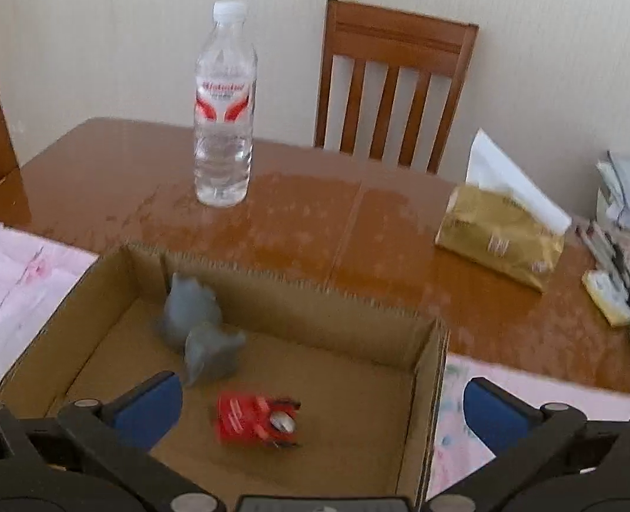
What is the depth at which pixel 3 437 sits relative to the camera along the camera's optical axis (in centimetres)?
6.4

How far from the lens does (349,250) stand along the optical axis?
0.44m

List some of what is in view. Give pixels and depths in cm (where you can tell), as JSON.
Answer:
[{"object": "clear water bottle", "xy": [225, 109]}, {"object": "red toy vehicle", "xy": [257, 418], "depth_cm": 23.5}, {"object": "open cardboard box", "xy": [428, 403], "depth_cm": 24.2}, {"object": "gold tissue pack", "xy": [501, 236], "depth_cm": 41.1}]

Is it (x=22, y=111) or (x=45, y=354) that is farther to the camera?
(x=22, y=111)

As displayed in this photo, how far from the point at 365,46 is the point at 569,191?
742 millimetres

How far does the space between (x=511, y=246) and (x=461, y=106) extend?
832 millimetres

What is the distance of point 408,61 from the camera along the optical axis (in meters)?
1.01

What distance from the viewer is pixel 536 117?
3.485 feet

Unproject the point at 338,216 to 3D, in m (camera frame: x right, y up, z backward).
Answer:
(0.026, 0.044, -0.485)

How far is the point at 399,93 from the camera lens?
1.09m

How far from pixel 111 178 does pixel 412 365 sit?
1.390 feet

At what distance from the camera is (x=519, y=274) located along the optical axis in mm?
421

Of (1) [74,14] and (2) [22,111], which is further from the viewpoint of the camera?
(2) [22,111]

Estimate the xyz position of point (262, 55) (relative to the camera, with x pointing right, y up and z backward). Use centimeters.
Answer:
(-15.1, 57.3, -115.3)

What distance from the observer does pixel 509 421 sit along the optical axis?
3.89 inches

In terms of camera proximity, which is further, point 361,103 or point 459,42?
point 361,103

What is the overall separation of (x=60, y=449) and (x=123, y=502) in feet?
0.12

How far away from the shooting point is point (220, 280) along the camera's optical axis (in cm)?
31.0
